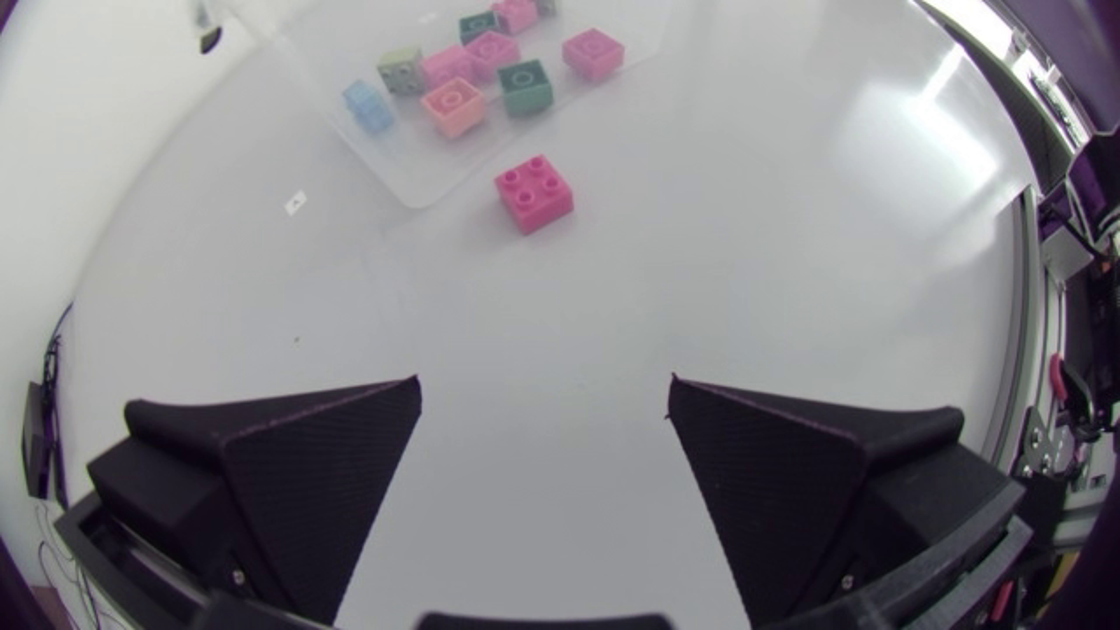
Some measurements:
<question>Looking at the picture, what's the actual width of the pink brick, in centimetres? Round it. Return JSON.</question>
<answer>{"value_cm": 3}</answer>
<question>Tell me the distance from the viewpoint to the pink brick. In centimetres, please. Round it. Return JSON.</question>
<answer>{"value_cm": 20}</answer>
